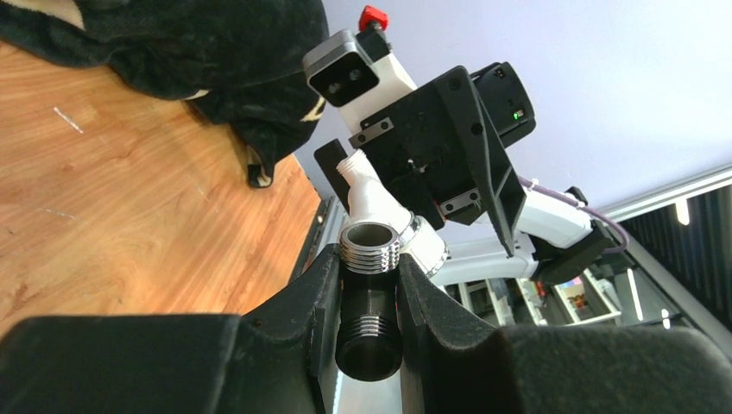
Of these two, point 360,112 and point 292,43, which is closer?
point 360,112

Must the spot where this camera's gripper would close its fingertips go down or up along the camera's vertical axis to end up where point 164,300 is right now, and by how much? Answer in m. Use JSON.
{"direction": "down", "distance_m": 0.063}

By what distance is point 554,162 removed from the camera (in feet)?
2.555

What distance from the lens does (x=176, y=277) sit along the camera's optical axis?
0.359 meters

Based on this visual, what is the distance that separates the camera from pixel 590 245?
0.480 m

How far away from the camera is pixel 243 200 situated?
0.513m

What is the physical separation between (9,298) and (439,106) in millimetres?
304

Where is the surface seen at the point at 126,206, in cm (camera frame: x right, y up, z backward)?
(-22.5, 0.4, -33.7)

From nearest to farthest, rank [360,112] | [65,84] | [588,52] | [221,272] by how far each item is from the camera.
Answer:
[360,112], [65,84], [221,272], [588,52]

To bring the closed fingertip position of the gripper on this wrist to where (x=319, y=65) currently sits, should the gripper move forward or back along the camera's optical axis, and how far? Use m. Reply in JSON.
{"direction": "forward", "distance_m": 0.098}

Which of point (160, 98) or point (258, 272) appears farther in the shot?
point (258, 272)

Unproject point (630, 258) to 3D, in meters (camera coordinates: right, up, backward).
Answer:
(2.979, -0.549, -4.253)

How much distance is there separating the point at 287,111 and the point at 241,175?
0.366 ft

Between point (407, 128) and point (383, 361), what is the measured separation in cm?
18.8

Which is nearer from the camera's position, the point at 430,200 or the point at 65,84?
the point at 430,200

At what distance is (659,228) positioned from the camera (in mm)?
3968

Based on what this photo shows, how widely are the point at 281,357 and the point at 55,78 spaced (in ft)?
1.318

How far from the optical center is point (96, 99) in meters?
0.349

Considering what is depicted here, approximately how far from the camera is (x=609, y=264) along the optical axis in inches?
169.47

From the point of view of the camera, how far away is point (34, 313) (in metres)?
0.241

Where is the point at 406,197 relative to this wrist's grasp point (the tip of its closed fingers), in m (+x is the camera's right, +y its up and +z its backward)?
(0.026, 0.029, -0.135)

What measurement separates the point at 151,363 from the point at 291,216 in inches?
23.67

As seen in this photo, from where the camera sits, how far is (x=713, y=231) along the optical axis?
3.202m

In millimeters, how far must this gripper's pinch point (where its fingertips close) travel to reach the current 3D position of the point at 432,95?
147

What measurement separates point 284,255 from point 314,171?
299mm

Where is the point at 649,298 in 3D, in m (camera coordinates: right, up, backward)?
(2.992, -0.952, -3.972)

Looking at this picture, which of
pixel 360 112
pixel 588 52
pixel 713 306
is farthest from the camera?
pixel 713 306
